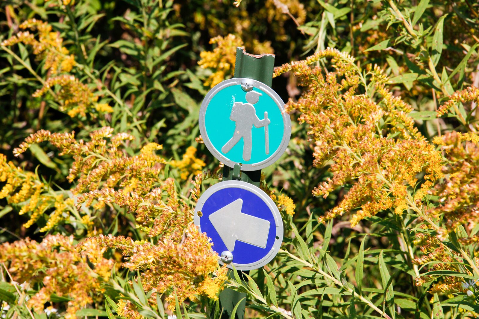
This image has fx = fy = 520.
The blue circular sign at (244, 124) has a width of 0.10 m.
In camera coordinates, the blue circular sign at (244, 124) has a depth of 0.57 m.
